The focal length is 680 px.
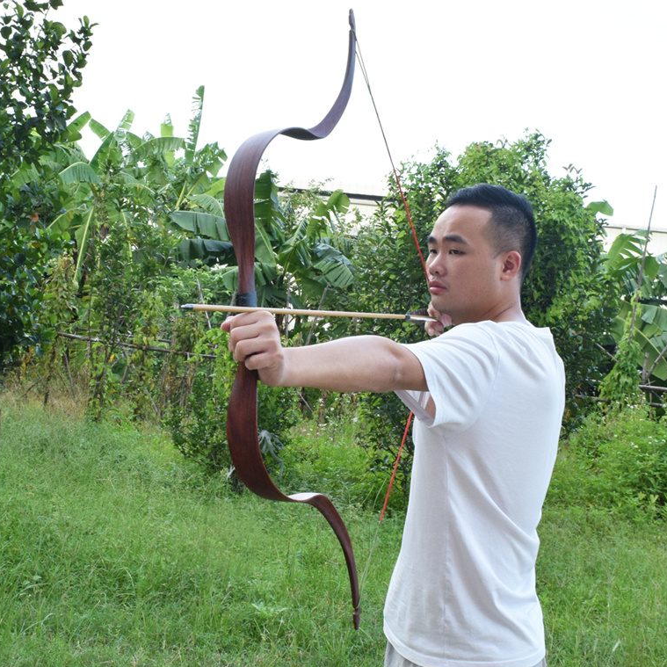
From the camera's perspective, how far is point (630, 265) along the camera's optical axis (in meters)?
8.44

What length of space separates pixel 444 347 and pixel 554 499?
4.39 m

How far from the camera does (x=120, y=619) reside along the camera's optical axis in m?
2.79

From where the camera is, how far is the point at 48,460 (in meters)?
4.77

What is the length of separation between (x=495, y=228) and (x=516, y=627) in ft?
2.41

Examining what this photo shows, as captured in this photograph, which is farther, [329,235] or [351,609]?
[329,235]

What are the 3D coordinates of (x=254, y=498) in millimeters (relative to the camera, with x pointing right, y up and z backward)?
(-540, -1129, -4642)

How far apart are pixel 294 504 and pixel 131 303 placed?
3.06m

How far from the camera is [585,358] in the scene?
476cm

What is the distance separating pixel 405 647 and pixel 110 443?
4.50m

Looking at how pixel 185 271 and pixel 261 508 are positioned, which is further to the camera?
pixel 185 271

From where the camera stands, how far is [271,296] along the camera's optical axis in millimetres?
9042

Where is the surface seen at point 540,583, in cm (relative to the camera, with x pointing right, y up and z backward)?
(108, -131, -355)

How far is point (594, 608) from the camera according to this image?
3.21 m

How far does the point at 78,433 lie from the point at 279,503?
196 cm

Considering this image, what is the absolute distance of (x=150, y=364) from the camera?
6.67 meters

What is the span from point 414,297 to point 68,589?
8.76ft

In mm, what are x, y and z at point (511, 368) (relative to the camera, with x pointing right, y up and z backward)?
(305, -60, -1169)

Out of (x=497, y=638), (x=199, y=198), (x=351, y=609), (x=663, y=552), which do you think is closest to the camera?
(x=497, y=638)

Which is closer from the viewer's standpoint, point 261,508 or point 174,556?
point 174,556

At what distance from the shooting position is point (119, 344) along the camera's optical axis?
6.79 m

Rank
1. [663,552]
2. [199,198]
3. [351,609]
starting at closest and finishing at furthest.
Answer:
1. [351,609]
2. [663,552]
3. [199,198]

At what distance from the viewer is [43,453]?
4.86m
